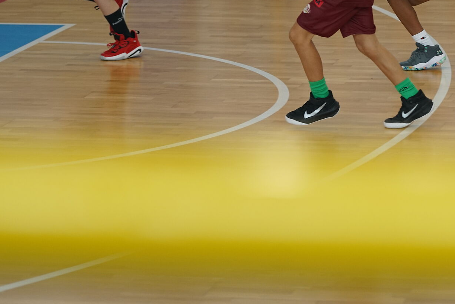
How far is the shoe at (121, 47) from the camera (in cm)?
1398.5
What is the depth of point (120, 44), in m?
13.936
